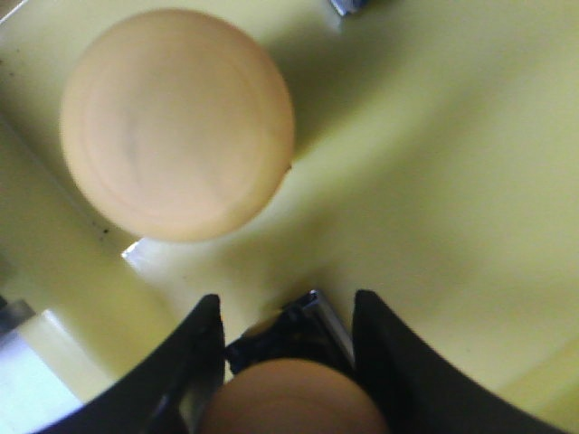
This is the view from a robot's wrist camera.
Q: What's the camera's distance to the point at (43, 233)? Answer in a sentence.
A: Looking through the camera, the point at (43, 233) is about 13.9 cm away.
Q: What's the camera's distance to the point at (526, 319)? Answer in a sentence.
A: Looking through the camera, the point at (526, 319) is about 16.0 cm away.
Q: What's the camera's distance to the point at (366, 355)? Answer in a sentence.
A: Looking through the camera, the point at (366, 355) is about 10.0 cm away.
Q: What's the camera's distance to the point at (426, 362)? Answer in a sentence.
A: Looking through the camera, the point at (426, 362) is about 8.0 cm away.
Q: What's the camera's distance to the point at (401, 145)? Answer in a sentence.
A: Looking through the camera, the point at (401, 145) is about 15.2 cm away.
